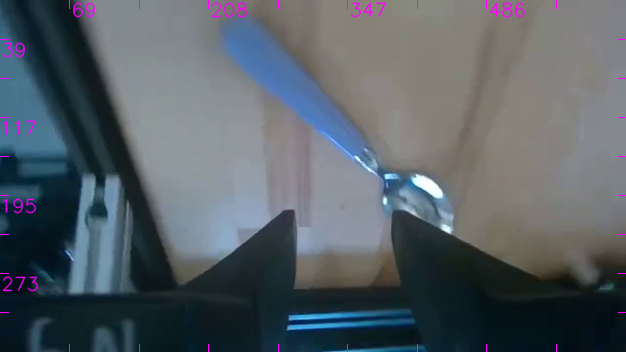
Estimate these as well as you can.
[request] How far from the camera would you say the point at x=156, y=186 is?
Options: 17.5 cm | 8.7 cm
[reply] 17.5 cm
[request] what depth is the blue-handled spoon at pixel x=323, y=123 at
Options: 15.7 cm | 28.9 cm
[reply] 15.7 cm
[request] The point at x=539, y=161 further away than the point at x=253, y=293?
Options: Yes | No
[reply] Yes
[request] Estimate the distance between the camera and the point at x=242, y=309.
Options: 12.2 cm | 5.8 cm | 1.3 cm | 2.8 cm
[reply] 5.8 cm
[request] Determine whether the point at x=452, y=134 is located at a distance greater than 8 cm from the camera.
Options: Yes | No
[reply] Yes
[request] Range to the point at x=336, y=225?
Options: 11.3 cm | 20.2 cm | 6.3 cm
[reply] 20.2 cm
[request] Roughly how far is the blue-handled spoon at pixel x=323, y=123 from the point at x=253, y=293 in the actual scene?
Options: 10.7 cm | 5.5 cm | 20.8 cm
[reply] 10.7 cm
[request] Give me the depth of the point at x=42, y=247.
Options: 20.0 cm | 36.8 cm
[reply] 20.0 cm
